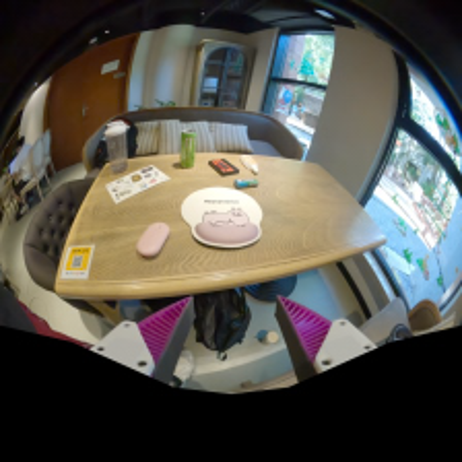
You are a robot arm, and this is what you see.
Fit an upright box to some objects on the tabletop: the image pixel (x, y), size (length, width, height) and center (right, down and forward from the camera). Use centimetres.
mouse pad: [227, 217], [23.0, 21.7, 1.9], [-2.5, -5.3, 49.0] cm

